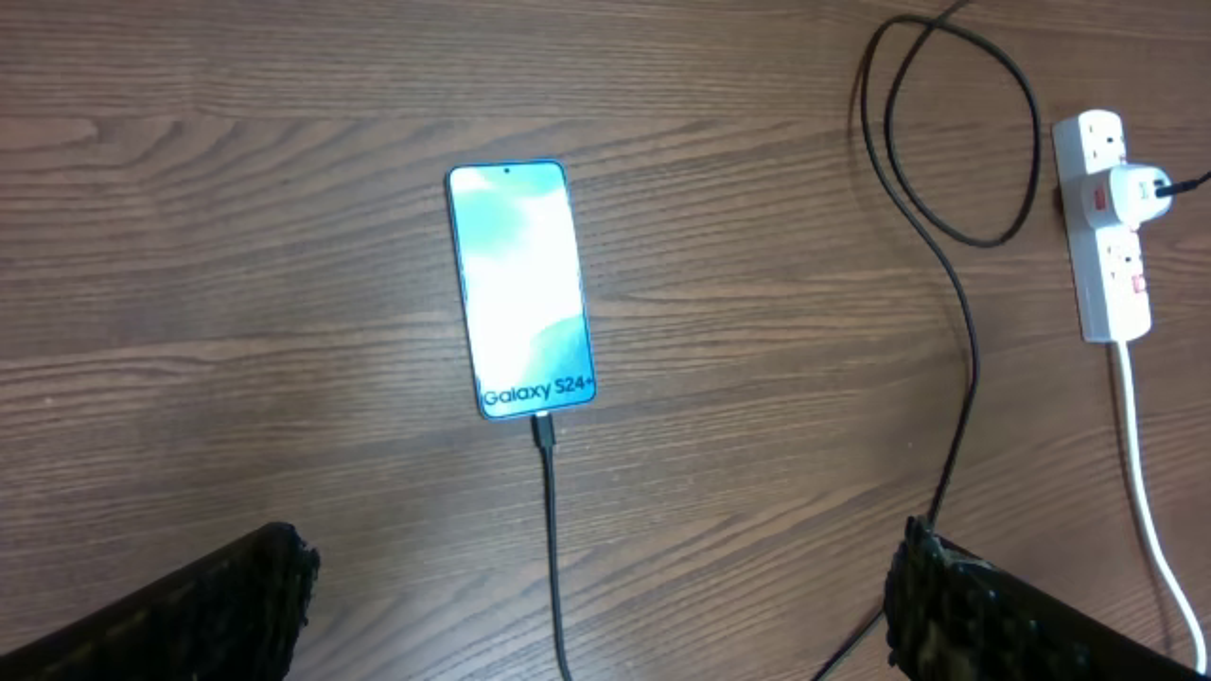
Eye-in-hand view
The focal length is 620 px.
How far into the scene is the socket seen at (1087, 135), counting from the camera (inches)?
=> Approximately 21.1 in.
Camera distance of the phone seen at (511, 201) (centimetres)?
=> About 38.5 cm from the camera.
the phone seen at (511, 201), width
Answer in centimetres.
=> Probably around 7.5 cm.
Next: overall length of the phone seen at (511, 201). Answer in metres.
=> 0.156 m.
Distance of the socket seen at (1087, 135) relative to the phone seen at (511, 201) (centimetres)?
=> Roughly 51.4 cm.
